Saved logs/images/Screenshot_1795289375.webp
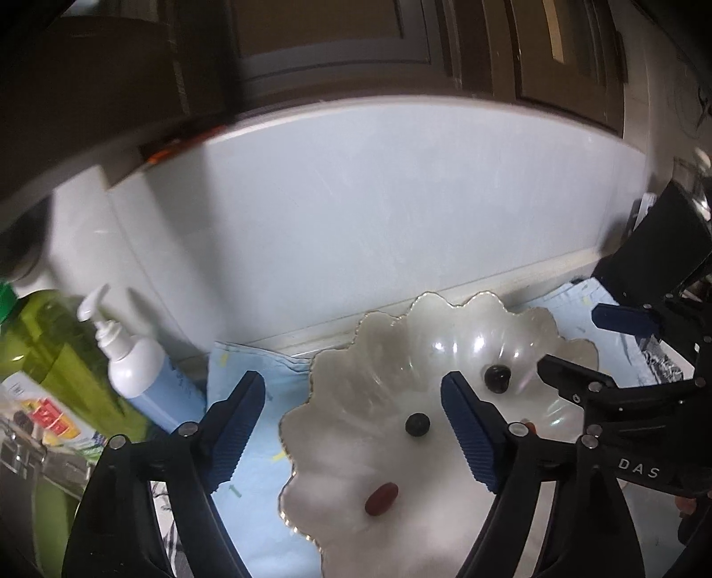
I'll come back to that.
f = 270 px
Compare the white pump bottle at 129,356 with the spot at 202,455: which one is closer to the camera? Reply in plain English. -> The closer one is the spot at 202,455.
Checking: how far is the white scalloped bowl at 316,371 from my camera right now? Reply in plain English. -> That's 21.4 centimeters.
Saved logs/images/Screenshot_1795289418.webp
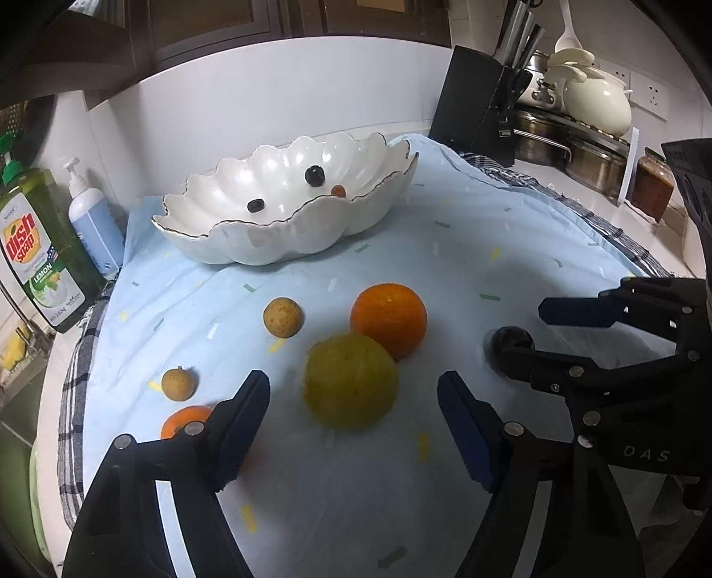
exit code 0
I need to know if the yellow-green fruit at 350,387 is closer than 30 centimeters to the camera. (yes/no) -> yes
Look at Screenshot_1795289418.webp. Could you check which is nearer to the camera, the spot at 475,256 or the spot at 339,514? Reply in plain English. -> The spot at 339,514 is closer to the camera.
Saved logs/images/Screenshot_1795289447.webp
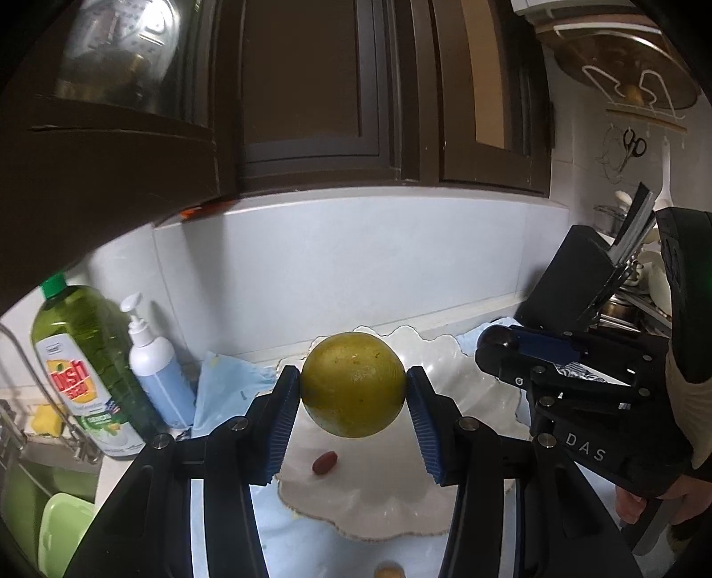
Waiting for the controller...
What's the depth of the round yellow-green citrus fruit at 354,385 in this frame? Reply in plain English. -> It's 9.9 centimeters away.
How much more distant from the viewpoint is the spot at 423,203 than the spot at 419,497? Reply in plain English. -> It's 13.0 centimeters deeper.
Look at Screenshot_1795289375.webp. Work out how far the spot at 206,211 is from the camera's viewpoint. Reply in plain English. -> Roughly 16.9 centimeters.
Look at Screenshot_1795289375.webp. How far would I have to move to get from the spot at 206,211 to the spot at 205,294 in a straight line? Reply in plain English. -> About 7.6 centimeters, straight-line.
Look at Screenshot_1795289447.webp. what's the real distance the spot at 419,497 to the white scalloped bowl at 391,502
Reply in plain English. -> It's about 2.7 centimeters.
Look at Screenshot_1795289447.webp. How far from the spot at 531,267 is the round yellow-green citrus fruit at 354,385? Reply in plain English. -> ~55.6 centimeters
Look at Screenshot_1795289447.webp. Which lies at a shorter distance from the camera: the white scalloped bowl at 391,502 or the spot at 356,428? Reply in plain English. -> The spot at 356,428 is in front.
